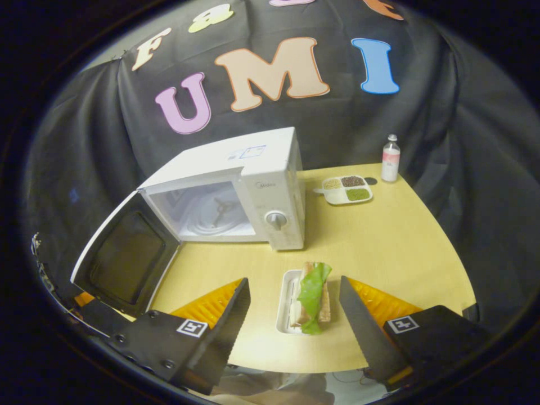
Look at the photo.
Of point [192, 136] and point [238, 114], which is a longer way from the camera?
point [192, 136]
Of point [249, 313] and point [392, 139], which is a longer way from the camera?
point [392, 139]
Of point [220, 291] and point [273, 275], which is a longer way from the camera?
point [273, 275]
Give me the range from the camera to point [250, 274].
~15.5 inches
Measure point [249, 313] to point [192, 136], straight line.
~29.7 inches
